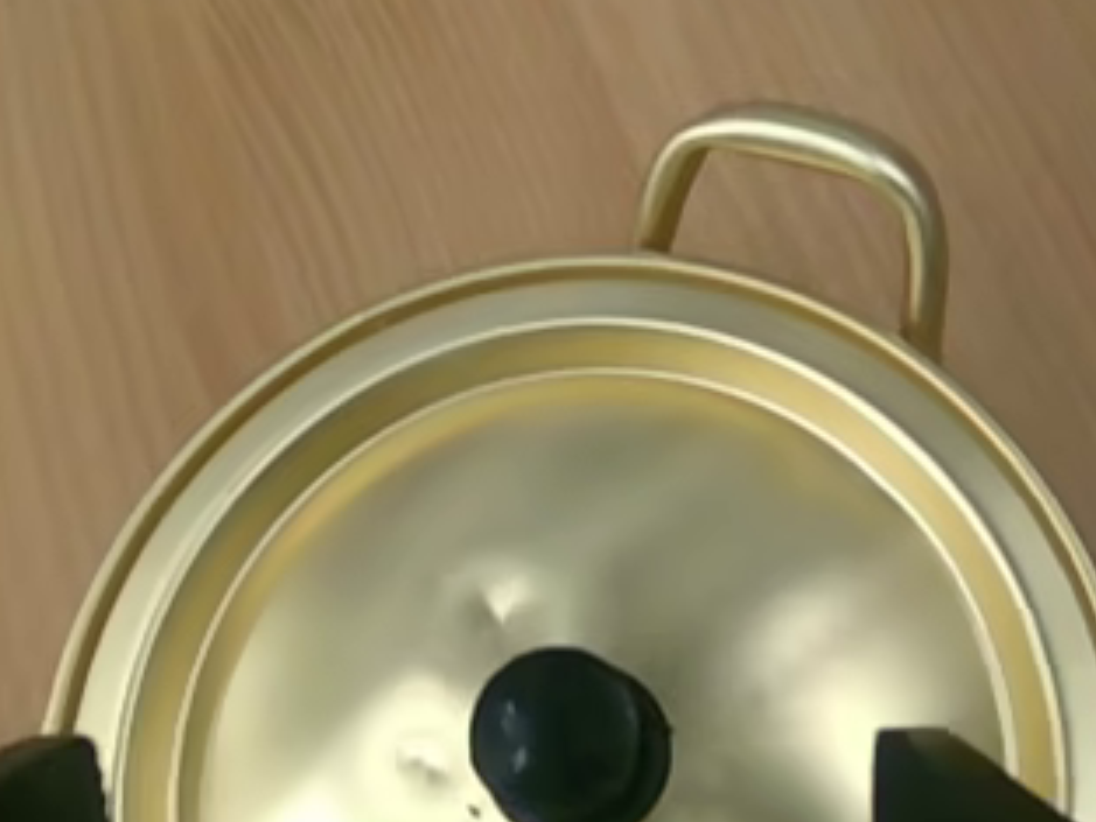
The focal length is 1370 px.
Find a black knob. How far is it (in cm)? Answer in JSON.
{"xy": [569, 750], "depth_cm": 18.5}
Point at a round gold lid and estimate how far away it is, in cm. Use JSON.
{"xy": [702, 564], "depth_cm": 22.3}
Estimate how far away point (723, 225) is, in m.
0.321
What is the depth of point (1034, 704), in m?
0.210
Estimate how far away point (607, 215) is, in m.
0.326
